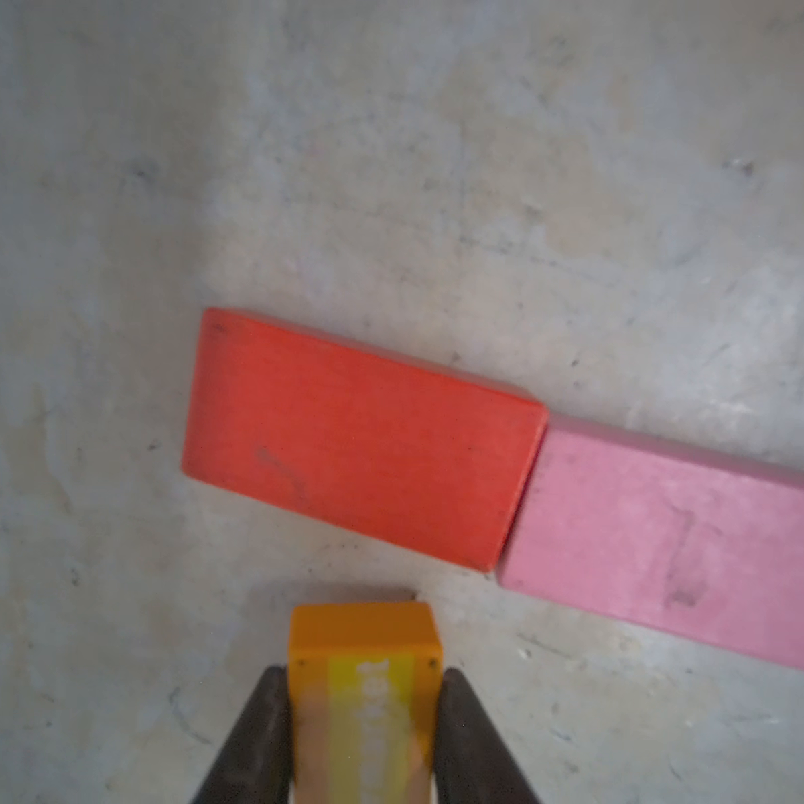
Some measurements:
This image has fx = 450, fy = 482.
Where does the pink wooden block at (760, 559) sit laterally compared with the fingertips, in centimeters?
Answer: 6.4 to the right
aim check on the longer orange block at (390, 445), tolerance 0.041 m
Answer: No.
